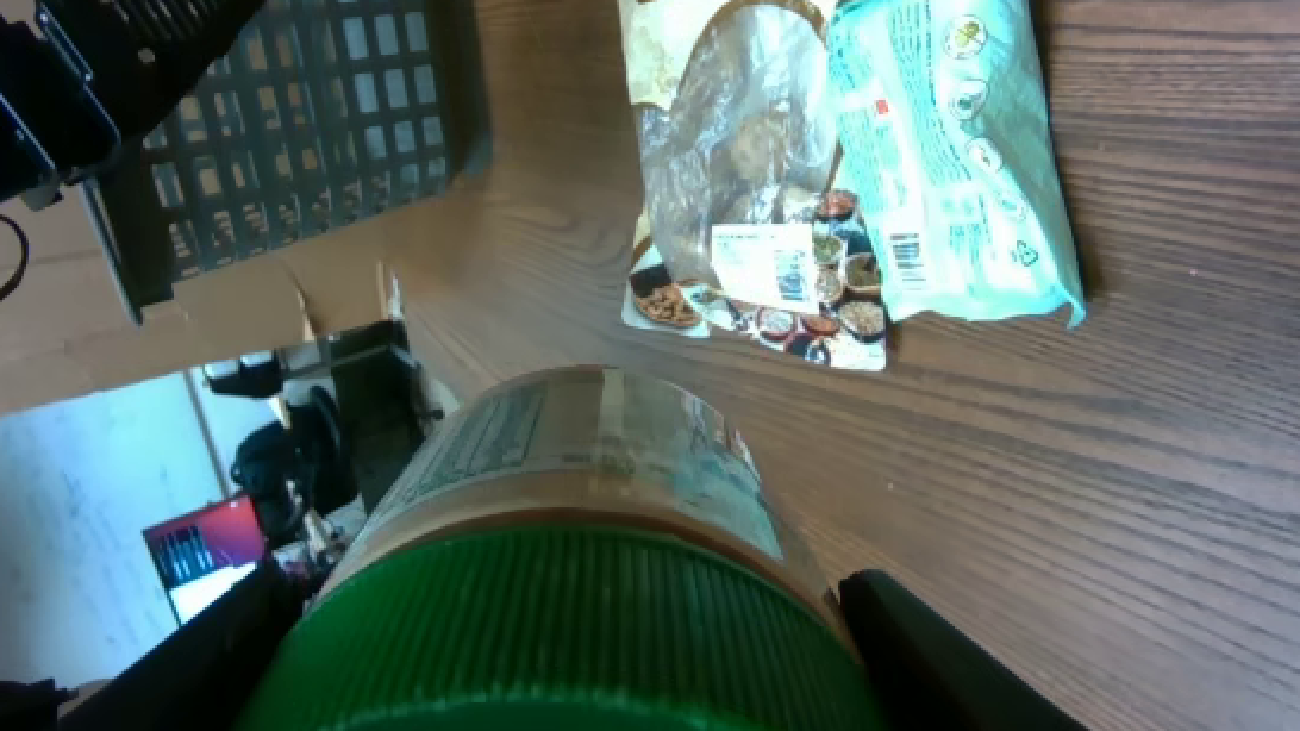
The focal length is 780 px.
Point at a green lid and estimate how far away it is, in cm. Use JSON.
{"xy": [527, 641], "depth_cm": 5.9}
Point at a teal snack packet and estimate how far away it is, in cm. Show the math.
Pixel: (939, 101)
Edge pixels: (844, 156), (1046, 122)
Span in pixels = sqrt((1046 - 844)**2 + (156 - 122)**2) = 205 px
True span ~ 6.9 cm
Depth = focal length * true span / span in pixels = 780 * 6.9 / 205 = 26.3 cm
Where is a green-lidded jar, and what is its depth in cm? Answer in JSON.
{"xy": [567, 613], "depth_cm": 6.2}
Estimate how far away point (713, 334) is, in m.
0.435
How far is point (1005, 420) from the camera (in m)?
0.293
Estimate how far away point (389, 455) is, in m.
4.163
